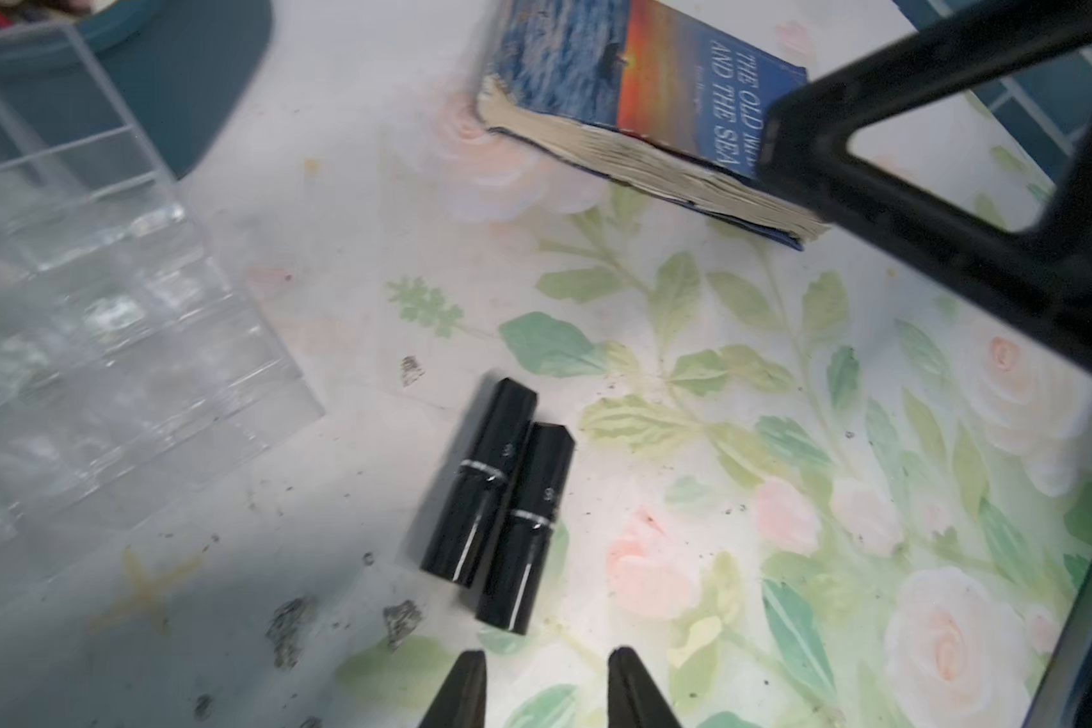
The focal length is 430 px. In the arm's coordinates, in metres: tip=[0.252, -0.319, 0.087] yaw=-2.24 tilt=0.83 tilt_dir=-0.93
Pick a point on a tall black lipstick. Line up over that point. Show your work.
Tall black lipstick: pixel (486, 470)
Where the gripper would land: (501, 623)
Gap right in the image ≈ -0.008 m
Gap up in the image ≈ 0.050 m
Image right, in the arm's axes = (cos(yaw), sin(yaw)) = (cos(-2.24), sin(-2.24)) = (-0.620, -0.784)
Image up, in the arm's axes = (-sin(yaw), cos(yaw)) = (0.784, -0.620)
Move = gap right × image right + gap up × image up = -0.008 × (-0.620, -0.784) + 0.050 × (0.784, -0.620) = (0.044, -0.025) m
Target = tip + move = (0.252, -0.319) + (0.044, -0.025) = (0.296, -0.344) m
Distance to move = √(0.044² + (-0.025)²) = 0.051 m
Lined up already (within 0.02 m)? 0.051 ≥ 0.02, so no
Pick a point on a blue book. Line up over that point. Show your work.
Blue book: pixel (618, 84)
Where the gripper would land: (501, 623)
Gap right in the image ≈ 0.056 m
Gap up in the image ≈ 0.252 m
Image right, in the arm's axes = (cos(yaw), sin(yaw)) = (cos(-2.24), sin(-2.24)) = (-0.620, -0.784)
Image up, in the arm's axes = (-sin(yaw), cos(yaw)) = (0.784, -0.620)
Move = gap right × image right + gap up × image up = 0.056 × (-0.620, -0.784) + 0.252 × (0.784, -0.620) = (0.163, -0.200) m
Target = tip + move = (0.252, -0.319) + (0.163, -0.200) = (0.415, -0.519) m
Distance to move = √(0.163² + (-0.200)²) = 0.258 m
Lined up already (within 0.02 m)? 0.258 ≥ 0.02, so no
